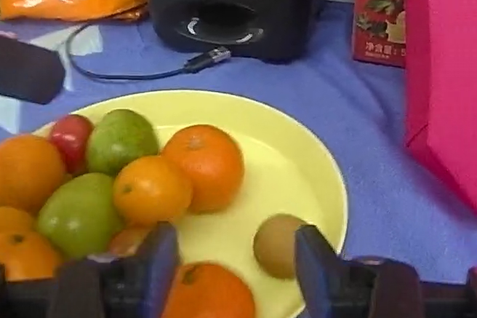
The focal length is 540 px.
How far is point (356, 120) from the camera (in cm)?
30.3
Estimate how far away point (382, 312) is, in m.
0.077
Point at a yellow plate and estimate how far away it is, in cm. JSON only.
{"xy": [300, 161], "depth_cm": 27.1}
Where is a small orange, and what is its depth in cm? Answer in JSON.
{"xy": [153, 190], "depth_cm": 21.8}
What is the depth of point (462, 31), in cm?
21.6
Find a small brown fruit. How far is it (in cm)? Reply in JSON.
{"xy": [280, 244], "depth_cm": 21.0}
